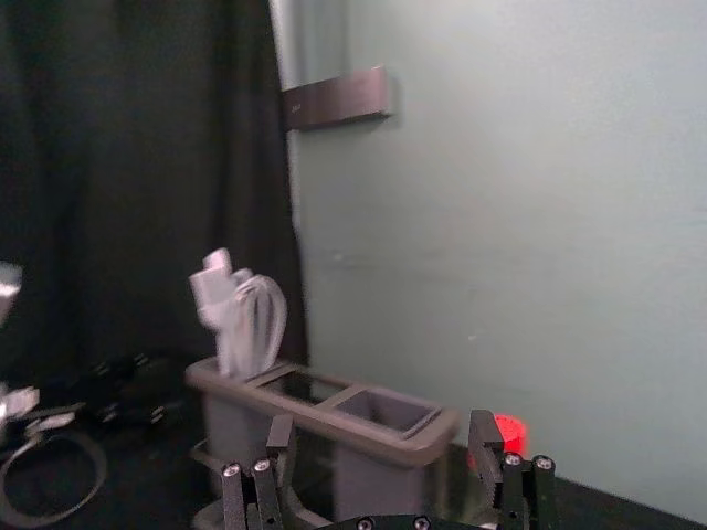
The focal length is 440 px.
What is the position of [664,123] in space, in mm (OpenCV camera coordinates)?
(440, -202, 609)

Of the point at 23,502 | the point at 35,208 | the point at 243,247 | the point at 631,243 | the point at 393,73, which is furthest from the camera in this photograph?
the point at 243,247

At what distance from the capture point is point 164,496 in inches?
17.91

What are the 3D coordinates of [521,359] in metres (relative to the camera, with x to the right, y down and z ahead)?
(0.305, 0.168, 0.780)

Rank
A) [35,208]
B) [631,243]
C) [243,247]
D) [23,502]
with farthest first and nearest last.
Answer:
[243,247]
[35,208]
[631,243]
[23,502]

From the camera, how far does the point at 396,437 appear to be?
10.29 inches

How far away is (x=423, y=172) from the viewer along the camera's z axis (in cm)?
84.1

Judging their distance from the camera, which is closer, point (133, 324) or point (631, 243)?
point (631, 243)

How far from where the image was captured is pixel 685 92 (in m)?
0.589

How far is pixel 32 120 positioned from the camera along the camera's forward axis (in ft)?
2.297

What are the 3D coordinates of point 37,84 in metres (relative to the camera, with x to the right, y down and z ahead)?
(-0.512, -0.295, 0.699)

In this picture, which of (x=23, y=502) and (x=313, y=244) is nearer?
(x=23, y=502)

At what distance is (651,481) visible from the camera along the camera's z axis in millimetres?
684

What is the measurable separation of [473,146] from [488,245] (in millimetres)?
180

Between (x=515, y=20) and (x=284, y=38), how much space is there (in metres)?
0.490

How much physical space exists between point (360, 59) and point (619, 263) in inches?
24.02

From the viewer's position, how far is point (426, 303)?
34.62 inches

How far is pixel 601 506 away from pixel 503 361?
1.266ft

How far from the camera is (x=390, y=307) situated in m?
0.933

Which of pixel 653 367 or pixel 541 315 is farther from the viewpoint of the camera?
pixel 541 315

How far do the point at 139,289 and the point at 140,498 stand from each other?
50.6 cm

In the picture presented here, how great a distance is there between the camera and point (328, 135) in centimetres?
96.1

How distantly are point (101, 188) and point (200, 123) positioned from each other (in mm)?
231
